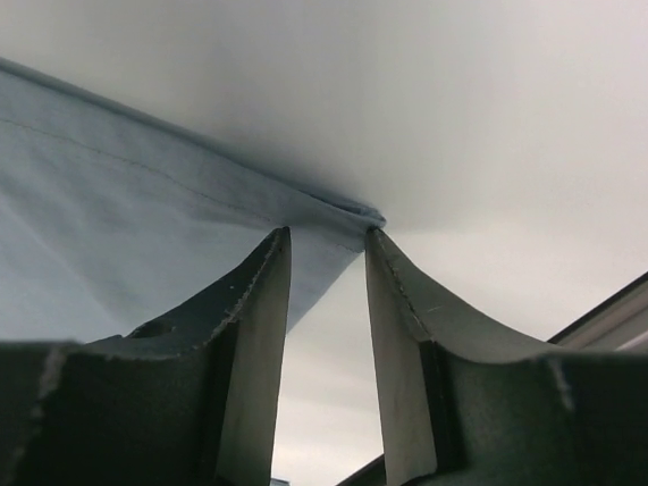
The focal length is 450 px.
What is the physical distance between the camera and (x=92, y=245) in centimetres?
18.1

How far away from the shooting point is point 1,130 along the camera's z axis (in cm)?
15.0

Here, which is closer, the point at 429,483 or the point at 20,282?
the point at 429,483

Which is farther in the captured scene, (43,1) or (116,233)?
(116,233)

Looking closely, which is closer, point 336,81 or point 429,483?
point 429,483

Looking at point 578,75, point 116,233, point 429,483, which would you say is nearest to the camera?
point 429,483

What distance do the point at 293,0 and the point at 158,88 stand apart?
51mm

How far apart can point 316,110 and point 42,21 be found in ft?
0.282

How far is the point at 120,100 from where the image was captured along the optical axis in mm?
140

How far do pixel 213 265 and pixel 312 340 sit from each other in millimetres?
58

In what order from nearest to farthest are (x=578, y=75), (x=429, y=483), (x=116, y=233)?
1. (x=429, y=483)
2. (x=578, y=75)
3. (x=116, y=233)

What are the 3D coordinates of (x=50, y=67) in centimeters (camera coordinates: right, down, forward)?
(-8.7, -5.6, 13.6)

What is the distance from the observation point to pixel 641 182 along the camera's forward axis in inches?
5.49

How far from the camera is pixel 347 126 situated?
5.43 inches

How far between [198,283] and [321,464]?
0.544ft

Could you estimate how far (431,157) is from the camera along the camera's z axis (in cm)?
14.2

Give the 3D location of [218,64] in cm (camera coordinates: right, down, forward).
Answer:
(-3.2, -5.4, 13.1)

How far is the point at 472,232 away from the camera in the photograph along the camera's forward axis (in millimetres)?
158

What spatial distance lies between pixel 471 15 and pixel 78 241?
168 mm

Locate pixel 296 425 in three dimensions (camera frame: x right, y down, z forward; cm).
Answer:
(-1.6, 10.7, 25.2)

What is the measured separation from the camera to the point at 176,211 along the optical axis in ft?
0.540

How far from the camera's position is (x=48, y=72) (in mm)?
137
